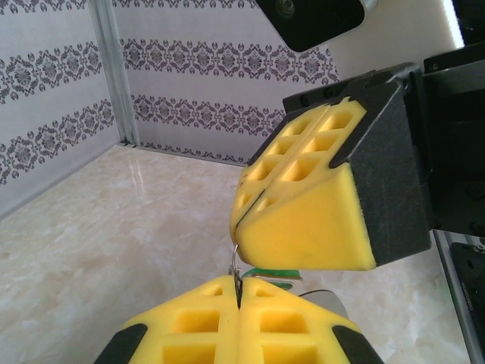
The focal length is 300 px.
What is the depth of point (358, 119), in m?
0.093
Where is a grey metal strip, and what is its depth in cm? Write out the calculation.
Position in the image: (120, 81)
Edges: (106, 74), (124, 70)
Apparent size = sqrt((124 - 106)**2 + (74 - 70)**2) = 18 px
True size ~ 4.5 cm
Distance = focal length * true size / apparent size = 300 * 4.5 / 18 = 75.0 cm
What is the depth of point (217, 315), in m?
0.071
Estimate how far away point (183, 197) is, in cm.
56.8
